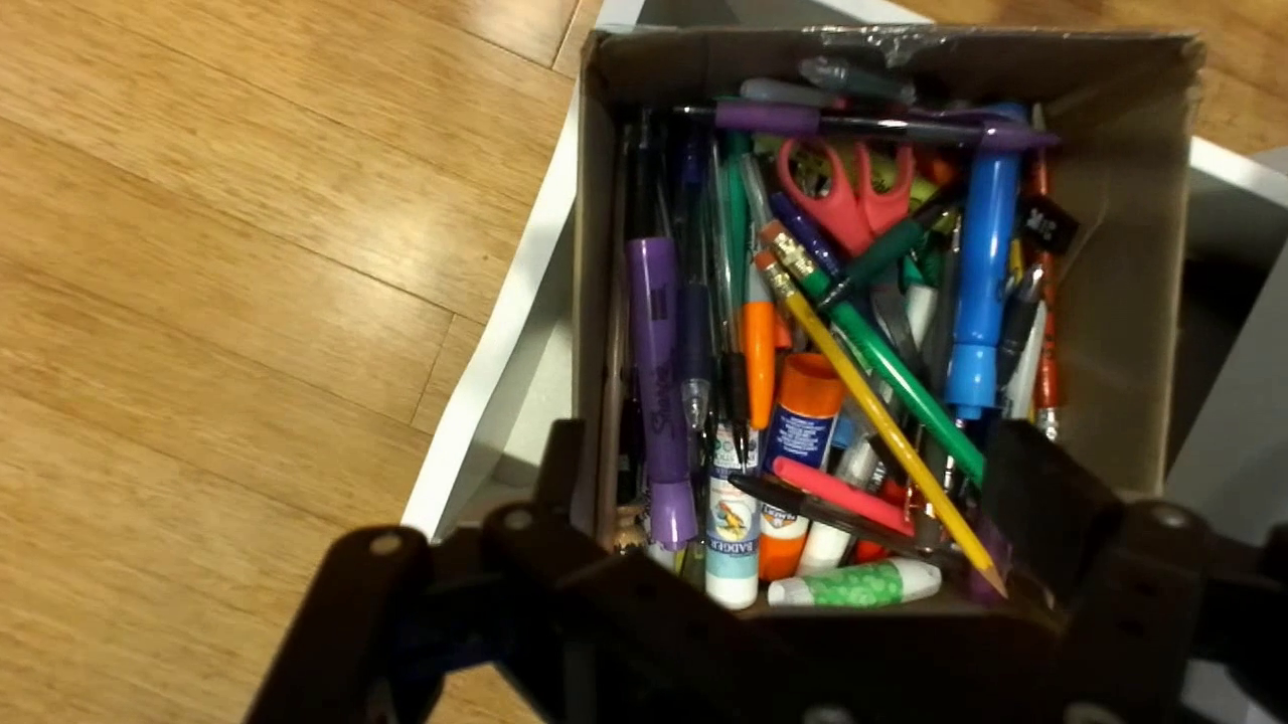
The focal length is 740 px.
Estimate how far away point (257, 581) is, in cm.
83.6
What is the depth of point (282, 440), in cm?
81.6
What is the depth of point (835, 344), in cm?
28.0
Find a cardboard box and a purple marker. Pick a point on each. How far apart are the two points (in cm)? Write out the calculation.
Cardboard box: at (1127, 303), depth ≈ 26.5 cm
Purple marker: at (659, 383), depth ≈ 27.2 cm
Gap across the image ≈ 17.0 cm
Depth gap = 27.2 − 26.5 = 0.7 cm
Total distance = √(gap across the image² + depth gap²) = √(17.0² + 0.7²) = 17.0 cm
